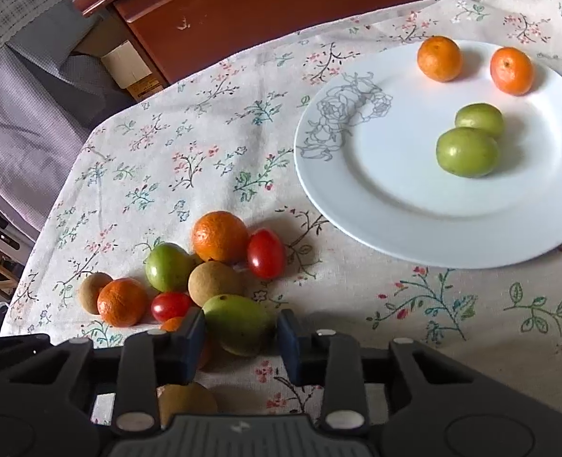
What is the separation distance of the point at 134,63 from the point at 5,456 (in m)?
0.579

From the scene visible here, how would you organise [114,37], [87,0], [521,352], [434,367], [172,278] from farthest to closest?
[114,37], [87,0], [172,278], [521,352], [434,367]

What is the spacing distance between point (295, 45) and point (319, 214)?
209mm

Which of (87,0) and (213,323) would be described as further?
(87,0)

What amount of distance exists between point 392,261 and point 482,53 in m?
0.190

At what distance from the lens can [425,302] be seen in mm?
152

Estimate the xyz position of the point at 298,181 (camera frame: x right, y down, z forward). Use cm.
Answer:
(1.2, -3.0, 23.0)

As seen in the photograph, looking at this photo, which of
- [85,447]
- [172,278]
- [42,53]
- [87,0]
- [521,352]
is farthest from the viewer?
[42,53]

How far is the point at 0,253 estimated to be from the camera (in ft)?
2.243

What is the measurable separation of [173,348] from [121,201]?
23.7 centimetres

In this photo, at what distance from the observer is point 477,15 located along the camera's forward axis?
253 millimetres

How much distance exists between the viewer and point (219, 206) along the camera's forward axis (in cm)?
24.0

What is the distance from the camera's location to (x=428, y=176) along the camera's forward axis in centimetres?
18.9

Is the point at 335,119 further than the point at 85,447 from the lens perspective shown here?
Yes

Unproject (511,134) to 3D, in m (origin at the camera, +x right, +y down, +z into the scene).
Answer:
(0.144, -0.057, 0.180)

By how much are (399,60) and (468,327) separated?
0.207 meters

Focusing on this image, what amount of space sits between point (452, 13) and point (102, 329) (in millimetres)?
406

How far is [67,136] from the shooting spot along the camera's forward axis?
0.506 metres

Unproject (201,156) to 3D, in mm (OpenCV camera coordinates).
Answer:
(-66, -60, 288)

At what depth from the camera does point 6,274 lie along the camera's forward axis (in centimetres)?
72.0

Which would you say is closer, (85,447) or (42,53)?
(85,447)

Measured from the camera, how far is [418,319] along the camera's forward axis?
15.0 centimetres

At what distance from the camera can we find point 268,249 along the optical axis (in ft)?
0.614
